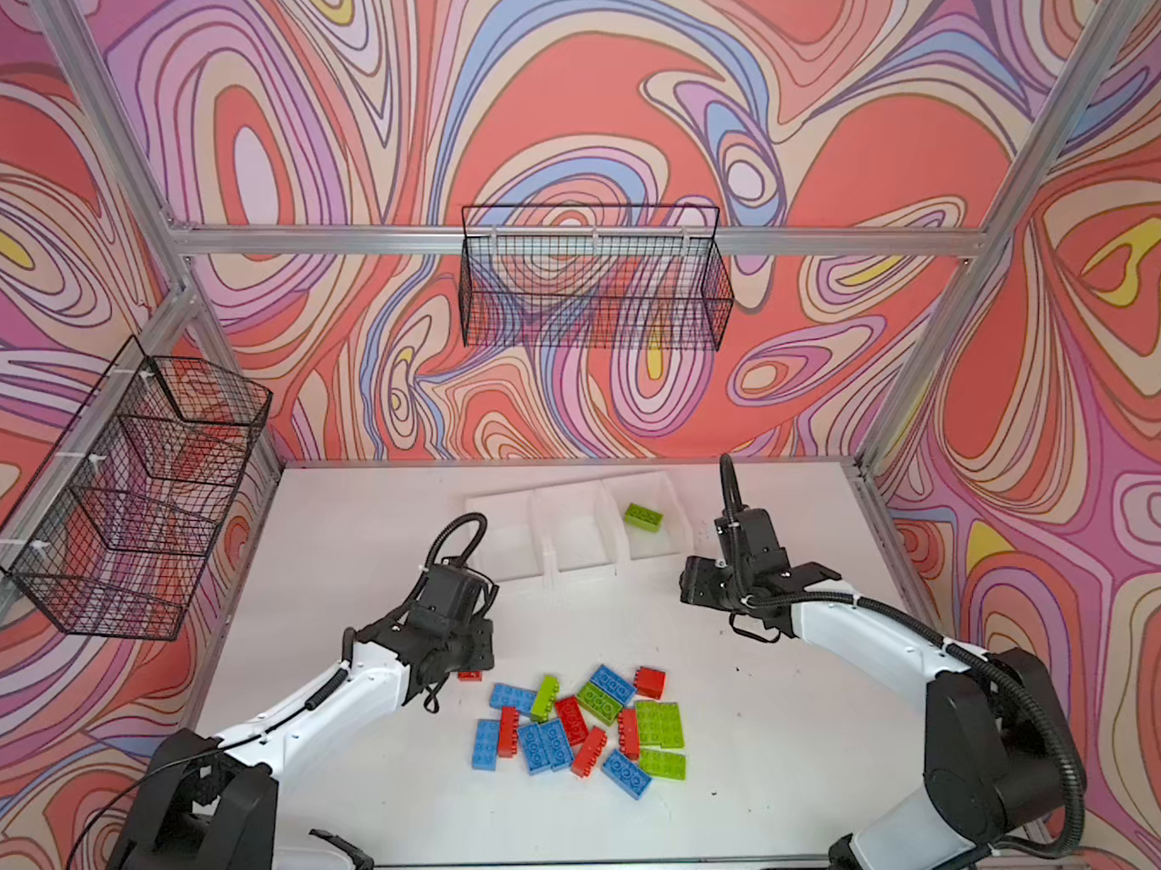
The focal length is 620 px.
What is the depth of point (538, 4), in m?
0.74
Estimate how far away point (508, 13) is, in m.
0.75
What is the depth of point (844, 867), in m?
0.67
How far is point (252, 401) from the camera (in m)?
0.88
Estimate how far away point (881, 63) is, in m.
0.79
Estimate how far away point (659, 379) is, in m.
1.15
